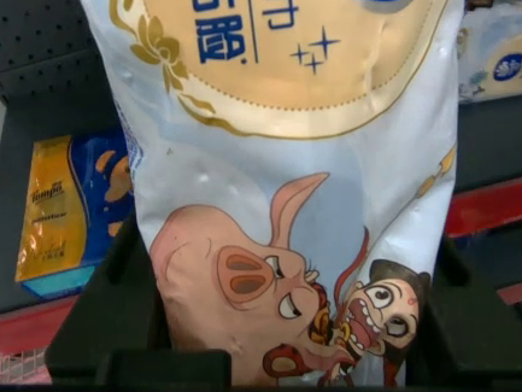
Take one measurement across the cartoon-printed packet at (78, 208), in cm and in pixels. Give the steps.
True size: about 15.4 cm
Endpoints: (66, 295), (89, 134)
Size in the image = sqrt((89 - 66)^2 + (295 - 134)^2) = 163 px
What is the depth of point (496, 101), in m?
0.411
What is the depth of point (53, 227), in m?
0.334
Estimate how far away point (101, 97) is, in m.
0.512
